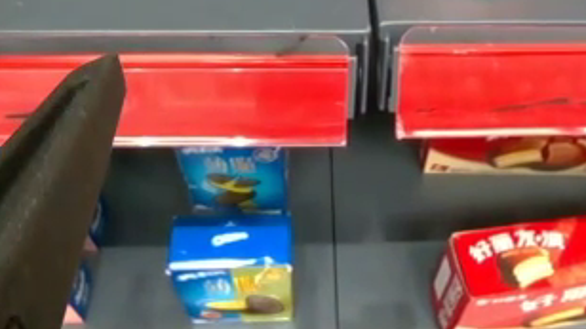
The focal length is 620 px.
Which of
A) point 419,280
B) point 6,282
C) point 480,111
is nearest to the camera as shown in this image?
point 6,282

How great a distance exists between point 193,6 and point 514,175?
480mm

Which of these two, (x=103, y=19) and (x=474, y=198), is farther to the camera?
(x=474, y=198)

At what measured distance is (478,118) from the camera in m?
0.251

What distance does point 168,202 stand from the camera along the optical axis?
641 mm

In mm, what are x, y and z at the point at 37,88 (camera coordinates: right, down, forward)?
(-101, -31, 249)

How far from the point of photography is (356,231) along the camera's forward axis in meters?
0.621

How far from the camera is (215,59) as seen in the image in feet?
0.791

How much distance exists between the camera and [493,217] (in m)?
0.619

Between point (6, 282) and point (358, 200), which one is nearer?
point (6, 282)

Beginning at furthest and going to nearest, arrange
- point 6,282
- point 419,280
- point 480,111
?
point 419,280 → point 480,111 → point 6,282

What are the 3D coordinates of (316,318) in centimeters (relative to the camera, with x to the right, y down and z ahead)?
(2.2, 13.8, 58.2)

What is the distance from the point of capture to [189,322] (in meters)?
0.583

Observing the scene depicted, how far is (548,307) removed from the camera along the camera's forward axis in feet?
1.705

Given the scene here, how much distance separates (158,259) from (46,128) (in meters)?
0.528

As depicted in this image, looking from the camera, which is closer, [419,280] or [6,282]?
[6,282]

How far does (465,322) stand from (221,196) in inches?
9.57

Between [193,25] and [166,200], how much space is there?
0.415m

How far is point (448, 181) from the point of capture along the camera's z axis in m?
0.642

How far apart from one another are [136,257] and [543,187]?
1.350 feet

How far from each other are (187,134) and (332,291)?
366 millimetres

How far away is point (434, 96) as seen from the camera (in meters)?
0.246

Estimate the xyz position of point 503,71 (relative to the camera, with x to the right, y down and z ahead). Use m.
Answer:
(0.082, -0.036, 0.238)
